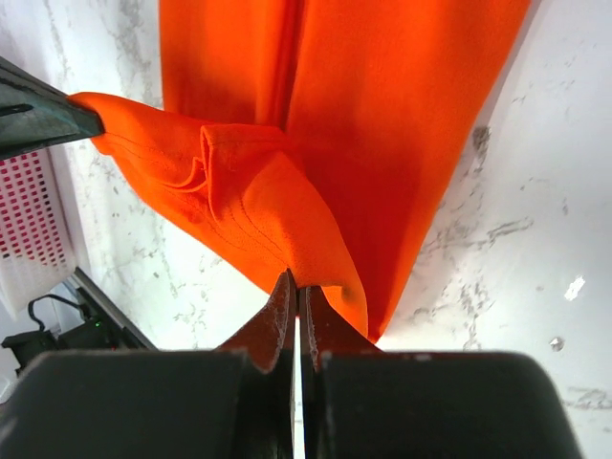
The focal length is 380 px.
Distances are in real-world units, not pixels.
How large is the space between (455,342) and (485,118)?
0.114 m

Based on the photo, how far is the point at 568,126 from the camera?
0.135 meters

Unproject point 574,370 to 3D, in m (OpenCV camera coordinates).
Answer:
(0.118, 0.061, 0.162)

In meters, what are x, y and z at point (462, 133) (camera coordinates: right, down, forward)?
(0.066, -0.040, 0.155)

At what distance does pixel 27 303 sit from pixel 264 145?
1.901ft

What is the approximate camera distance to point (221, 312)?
35.0 cm

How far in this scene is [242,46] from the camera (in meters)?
0.218

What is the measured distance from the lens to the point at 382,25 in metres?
0.159

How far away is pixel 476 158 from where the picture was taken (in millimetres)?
159

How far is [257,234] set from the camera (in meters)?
0.155

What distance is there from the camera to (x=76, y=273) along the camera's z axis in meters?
0.624

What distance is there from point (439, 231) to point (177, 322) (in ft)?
1.116

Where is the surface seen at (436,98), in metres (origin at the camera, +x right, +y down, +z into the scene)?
(0.055, -0.055, 0.154)

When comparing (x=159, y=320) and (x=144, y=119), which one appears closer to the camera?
(x=144, y=119)

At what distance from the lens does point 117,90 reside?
1.113 feet

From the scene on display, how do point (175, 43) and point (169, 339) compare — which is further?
point (169, 339)

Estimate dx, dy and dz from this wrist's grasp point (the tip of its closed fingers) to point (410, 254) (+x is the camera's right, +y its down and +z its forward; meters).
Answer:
(0.056, -0.008, 0.041)

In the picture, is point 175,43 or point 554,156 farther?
point 175,43

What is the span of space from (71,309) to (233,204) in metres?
0.652

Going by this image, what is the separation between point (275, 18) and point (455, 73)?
0.316ft

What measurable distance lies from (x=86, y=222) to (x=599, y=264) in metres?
0.560

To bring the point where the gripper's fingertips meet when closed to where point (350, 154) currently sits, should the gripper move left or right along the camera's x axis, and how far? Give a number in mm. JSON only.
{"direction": "right", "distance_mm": 25}

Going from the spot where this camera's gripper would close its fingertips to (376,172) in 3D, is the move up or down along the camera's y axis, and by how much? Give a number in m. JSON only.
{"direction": "up", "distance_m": 0.049}

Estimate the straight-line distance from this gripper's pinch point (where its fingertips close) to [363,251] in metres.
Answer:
0.065

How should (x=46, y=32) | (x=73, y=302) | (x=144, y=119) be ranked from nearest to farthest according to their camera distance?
(x=144, y=119) → (x=46, y=32) → (x=73, y=302)

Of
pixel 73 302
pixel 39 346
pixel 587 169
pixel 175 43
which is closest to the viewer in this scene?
pixel 587 169

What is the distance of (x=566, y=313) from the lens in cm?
15.6
